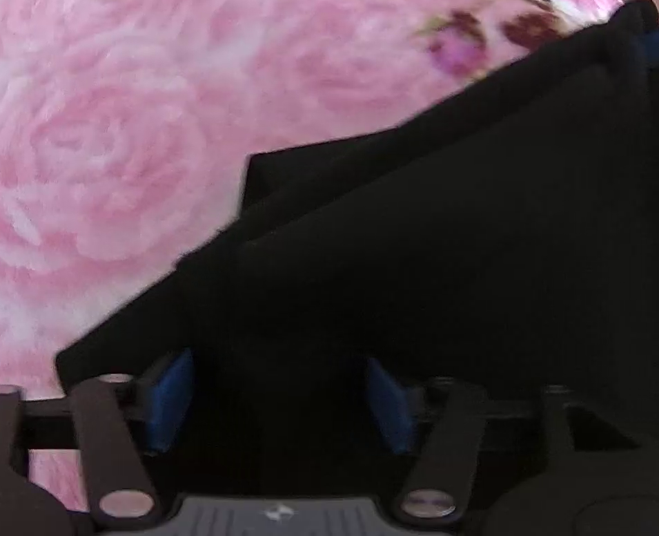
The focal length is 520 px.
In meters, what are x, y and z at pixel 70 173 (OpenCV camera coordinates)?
(-0.103, -0.037, 0.185)

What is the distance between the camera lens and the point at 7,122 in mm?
188

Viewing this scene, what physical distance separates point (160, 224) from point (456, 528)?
155 mm

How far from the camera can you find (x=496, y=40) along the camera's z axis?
0.784 ft

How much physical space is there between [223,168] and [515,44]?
0.166 metres

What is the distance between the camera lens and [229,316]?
141mm

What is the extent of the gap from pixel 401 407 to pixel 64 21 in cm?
23.6

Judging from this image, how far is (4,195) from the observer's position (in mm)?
178

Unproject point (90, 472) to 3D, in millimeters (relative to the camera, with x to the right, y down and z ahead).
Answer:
(-35, 31, 67)

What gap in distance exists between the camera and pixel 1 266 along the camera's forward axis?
6.67 inches

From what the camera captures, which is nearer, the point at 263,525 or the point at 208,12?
the point at 263,525

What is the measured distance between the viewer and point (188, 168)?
193 millimetres

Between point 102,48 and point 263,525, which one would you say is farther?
point 102,48

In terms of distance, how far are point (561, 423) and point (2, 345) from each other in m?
0.179

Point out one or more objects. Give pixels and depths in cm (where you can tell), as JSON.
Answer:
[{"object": "pink rose blanket", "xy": [11, 67], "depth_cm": 19.8}, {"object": "black garment", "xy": [528, 241]}]

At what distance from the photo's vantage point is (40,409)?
0.087 m

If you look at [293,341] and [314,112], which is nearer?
[293,341]

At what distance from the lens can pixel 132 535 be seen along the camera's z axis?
0.055 meters
